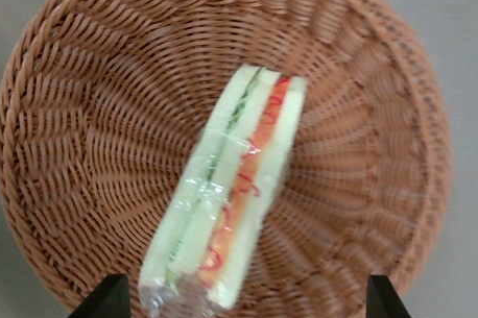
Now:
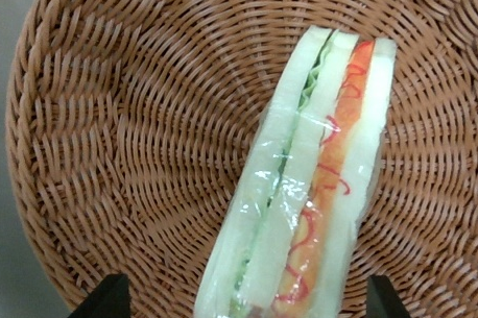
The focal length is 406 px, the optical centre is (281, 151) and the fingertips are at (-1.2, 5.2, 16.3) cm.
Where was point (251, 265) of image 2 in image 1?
[181, 244]
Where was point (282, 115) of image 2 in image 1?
[213, 136]
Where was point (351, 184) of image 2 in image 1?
[260, 189]
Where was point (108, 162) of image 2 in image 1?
[77, 163]
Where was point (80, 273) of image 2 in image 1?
[52, 254]
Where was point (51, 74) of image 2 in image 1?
[33, 92]
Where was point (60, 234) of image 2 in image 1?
[36, 222]
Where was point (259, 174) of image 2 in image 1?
[191, 181]
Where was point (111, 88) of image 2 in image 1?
[82, 103]
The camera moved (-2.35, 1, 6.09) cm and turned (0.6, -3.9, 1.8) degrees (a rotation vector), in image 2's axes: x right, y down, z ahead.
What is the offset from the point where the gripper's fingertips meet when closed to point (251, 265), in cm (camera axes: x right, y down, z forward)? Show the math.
Match in image 1: (181, 244)
Lens distortion: small
Without the rotation = (181, 244) rotated by (-0.6, 3.9, -1.8) degrees = (213, 250)
Disparity in x = 213 - 251 = -38 px
Pixels from centre = 213 - 281 = -68 px
Depth = (focal length * move right - pixels from centre * move ahead) / disparity = (406 * (-2.35) - (-68) * 6.09) / (-38) = (-954.1 - (-414.12)) / (-38) = -539.98 / (-38) = 14.2 cm
Right of the camera = (x - centre x) * depth / focal length = (251 - 281) * 14.2 / 406 = -1.0 cm
Down from the camera = (y - centre y) * depth / focal length = (265 - 151) * 14.2 / 406 = 4.0 cm
From the fingertips = (right, down, depth) - fingertips = (-1.0, 4.0, 14.2) - (-1.2, 5.2, 16.3) = (0.2, -1.2, -2.1) cm
Between the fingers? maybe
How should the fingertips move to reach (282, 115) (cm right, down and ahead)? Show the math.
Match in image 1: (213, 136)
Lens distortion: small
Without the rotation = (213, 136) rotated by (-0.6, 3.9, -1.8) degrees = (241, 142)
Disparity in x = 241 - 282 = -41 px
Pixels from centre = 241 - 281 = -40 px
Depth = (focal length * move right - pixels from centre * move ahead) / disparity = (406 * (-2.35) - (-40) * 6.09) / (-41) = (-954.1 - (-243.6)) / (-41) = -710.5 / (-41) = 17.3 cm
Right of the camera = (x - centre x) * depth / focal length = (282 - 281) * 17.3 / 406 = 0.0 cm
Down from the camera = (y - centre y) * depth / focal length = (115 - 151) * 17.3 / 406 = -1.5 cm
From the fingertips = (right, down, depth) - fingertips = (0.0, -1.5, 17.3) - (-1.2, 5.2, 16.3) = (1.2, -6.7, 1.0) cm
Between the fingers? no
